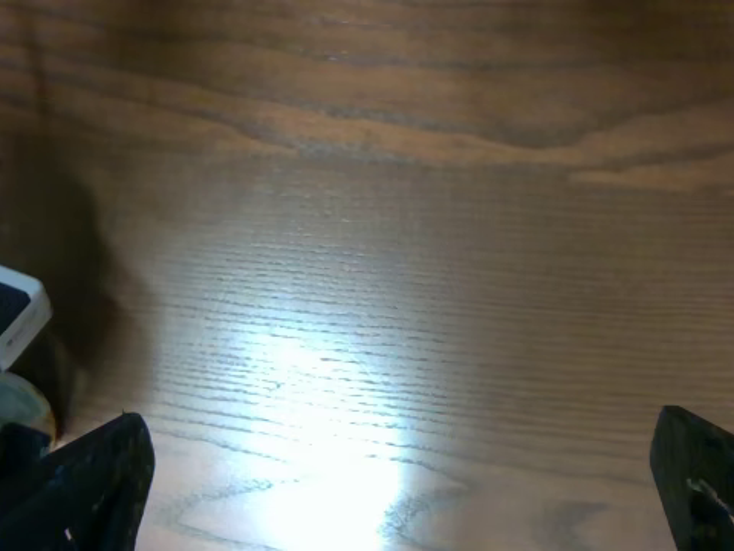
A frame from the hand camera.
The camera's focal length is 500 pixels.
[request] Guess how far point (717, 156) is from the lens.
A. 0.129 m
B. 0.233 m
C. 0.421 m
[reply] B
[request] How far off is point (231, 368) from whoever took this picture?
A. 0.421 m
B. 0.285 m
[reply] B
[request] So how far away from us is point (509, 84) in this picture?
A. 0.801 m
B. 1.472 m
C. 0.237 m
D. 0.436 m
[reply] C
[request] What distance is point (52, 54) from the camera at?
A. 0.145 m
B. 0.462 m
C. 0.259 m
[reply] C
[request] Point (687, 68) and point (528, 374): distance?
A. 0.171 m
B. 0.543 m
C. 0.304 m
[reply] A
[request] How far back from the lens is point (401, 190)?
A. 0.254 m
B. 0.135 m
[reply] A
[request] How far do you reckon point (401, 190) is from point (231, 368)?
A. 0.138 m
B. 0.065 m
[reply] A
